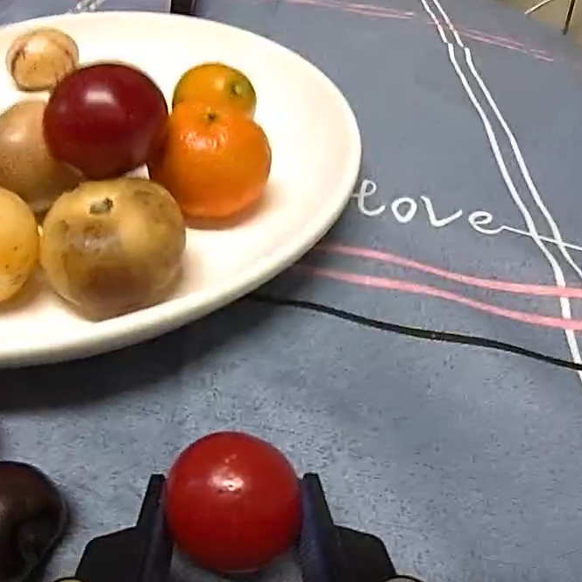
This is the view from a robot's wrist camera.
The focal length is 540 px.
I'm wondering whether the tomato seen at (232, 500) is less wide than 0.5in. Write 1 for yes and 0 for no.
0
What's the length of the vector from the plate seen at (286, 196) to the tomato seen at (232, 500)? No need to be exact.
5in
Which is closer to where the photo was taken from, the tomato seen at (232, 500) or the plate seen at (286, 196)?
The tomato
